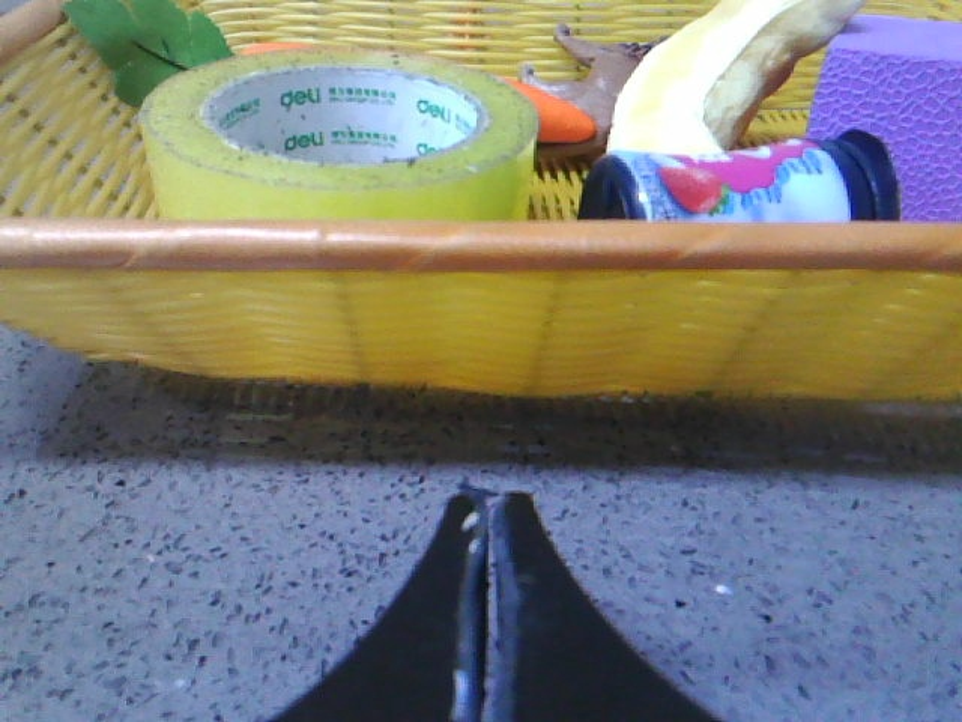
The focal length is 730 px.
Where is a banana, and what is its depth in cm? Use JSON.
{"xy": [689, 101], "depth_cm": 27.3}
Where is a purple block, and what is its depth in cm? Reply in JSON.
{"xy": [890, 83], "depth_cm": 25.6}
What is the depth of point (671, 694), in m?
0.066
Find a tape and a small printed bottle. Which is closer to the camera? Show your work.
Tape: pixel (302, 134), depth ≈ 25.2 cm
Small printed bottle: pixel (819, 181), depth ≈ 20.5 cm
Depths: 20.5 < 25.2
Answer: small printed bottle
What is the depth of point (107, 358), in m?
0.184
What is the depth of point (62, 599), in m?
0.154
